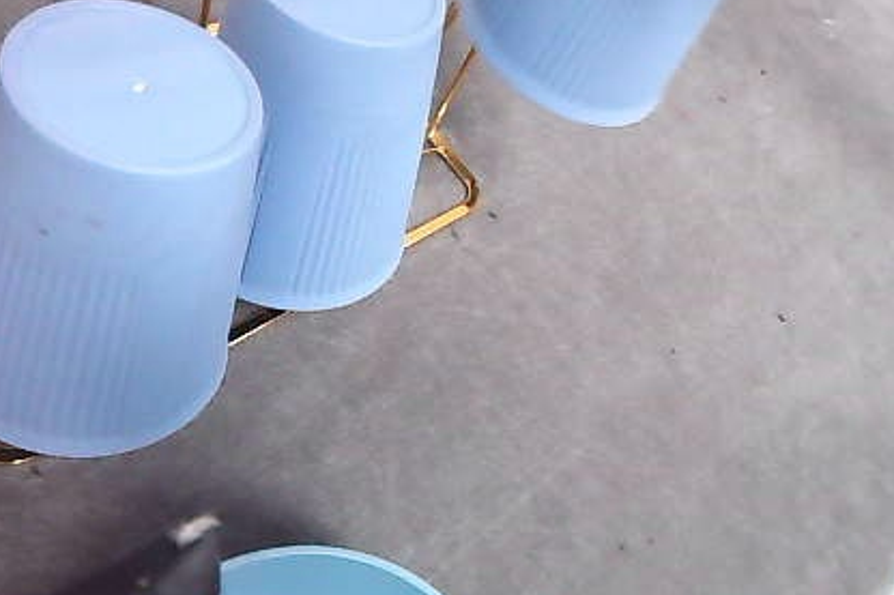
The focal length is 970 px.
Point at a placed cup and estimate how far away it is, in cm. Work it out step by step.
Location: (78, 314)
Edges: (43, 453), (165, 14)
Size in the image = √((165 − 43)² + (453 − 14)²) = 456 px
Physical size ≈ 12.4 cm
Depth = focal length × physical size / size in the image = 970 × 12.4 / 456 = 26.4 cm
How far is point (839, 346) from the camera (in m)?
0.528
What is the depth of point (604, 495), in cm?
41.1
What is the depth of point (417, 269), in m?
0.424
